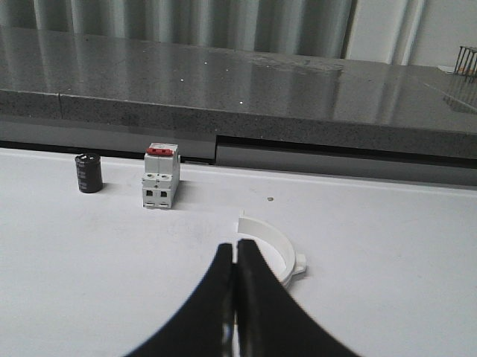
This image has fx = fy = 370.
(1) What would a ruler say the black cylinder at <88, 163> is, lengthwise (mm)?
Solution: 54 mm
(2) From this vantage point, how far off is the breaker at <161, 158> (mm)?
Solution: 453 mm
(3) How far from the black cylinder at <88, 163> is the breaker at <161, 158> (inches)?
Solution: 3.7 in
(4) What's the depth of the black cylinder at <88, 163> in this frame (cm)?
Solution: 46.4 cm
